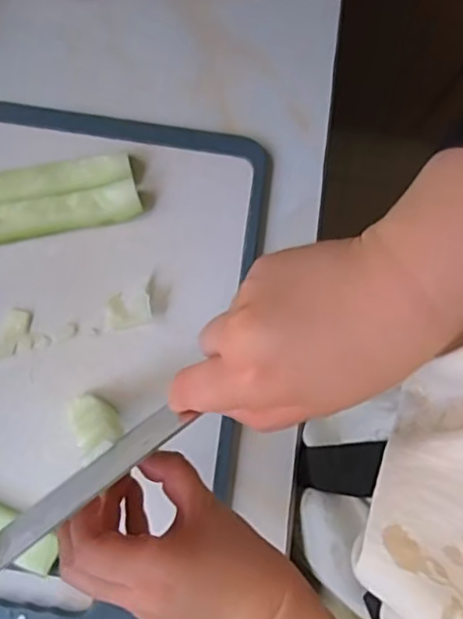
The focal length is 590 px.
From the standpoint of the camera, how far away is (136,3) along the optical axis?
575 mm

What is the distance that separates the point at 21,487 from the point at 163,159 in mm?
307

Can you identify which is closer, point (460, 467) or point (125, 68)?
point (460, 467)

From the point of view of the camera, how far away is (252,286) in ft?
0.88

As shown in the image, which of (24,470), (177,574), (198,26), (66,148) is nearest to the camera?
(177,574)

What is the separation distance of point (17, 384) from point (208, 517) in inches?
9.44

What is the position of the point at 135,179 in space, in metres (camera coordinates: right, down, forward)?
(-0.089, -0.120, 0.535)

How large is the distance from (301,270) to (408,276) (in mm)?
44

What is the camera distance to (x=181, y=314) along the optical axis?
0.52 m

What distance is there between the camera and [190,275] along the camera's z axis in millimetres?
523

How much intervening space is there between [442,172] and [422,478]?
0.13m

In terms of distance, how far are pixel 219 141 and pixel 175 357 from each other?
0.679ft

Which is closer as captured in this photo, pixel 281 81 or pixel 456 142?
pixel 456 142

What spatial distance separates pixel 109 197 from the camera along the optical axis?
1.687 feet

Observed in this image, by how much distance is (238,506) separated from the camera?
488 millimetres

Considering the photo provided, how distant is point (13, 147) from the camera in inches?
20.87

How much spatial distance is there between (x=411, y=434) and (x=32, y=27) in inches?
20.12

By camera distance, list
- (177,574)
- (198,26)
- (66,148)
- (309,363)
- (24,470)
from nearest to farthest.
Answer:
1. (309,363)
2. (177,574)
3. (24,470)
4. (66,148)
5. (198,26)

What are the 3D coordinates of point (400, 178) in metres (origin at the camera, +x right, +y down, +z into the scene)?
(0.395, -0.311, 1.397)

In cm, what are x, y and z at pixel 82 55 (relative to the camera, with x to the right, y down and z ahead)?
(-15.0, -25.5, 56.4)

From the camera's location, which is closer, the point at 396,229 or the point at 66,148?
the point at 396,229

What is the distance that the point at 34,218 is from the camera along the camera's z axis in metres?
0.50

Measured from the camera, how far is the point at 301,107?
0.58m
